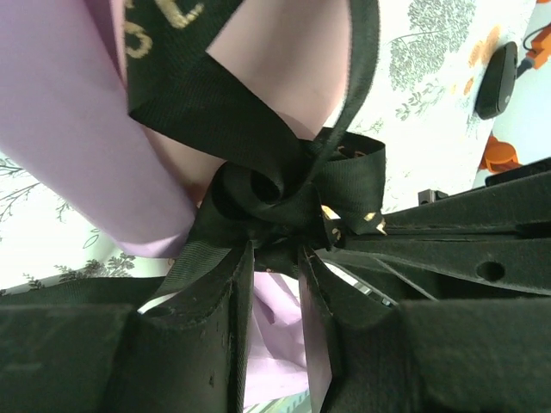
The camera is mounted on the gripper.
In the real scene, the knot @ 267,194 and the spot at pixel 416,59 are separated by 260 millimeters, point to point.
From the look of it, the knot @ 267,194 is 129 millimeters from the camera.
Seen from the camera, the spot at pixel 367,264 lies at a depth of 162 millimeters.
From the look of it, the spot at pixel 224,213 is 134 millimeters from the camera.
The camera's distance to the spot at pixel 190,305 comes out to 80 millimeters.
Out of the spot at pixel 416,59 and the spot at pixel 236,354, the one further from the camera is the spot at pixel 416,59.
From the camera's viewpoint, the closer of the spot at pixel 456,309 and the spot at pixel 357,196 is the spot at pixel 456,309.
